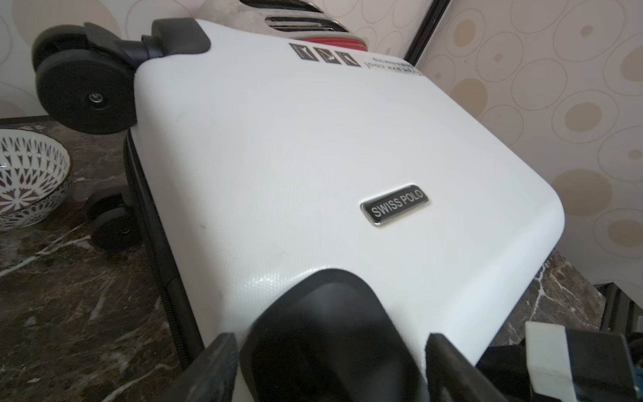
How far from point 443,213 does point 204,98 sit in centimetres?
16.5

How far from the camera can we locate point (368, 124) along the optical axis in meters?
0.20

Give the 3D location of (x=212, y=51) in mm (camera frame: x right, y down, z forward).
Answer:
(-82, -106, 200)

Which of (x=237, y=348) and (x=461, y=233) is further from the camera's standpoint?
(x=461, y=233)

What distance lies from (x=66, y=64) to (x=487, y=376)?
1.236 ft

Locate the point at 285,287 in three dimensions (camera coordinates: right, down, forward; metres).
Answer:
(-0.014, 0.032, 0.104)

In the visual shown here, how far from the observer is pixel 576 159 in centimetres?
56.6

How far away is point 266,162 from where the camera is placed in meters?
0.14

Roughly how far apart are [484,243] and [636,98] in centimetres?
63.2

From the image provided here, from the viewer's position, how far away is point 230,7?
35.0 cm

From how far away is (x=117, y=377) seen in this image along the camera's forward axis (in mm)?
244

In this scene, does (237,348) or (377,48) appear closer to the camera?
(237,348)

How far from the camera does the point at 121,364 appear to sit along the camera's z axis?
25.0cm

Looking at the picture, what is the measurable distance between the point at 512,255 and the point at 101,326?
0.36 metres

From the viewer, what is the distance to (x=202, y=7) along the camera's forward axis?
1.286 ft

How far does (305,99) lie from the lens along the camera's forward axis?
0.20 metres

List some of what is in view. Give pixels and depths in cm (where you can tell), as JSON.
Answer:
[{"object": "patterned bowl", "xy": [7, 175]}, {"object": "black wheel housing", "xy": [324, 316], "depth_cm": 9.7}]

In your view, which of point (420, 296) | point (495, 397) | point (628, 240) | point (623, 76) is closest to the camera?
point (495, 397)
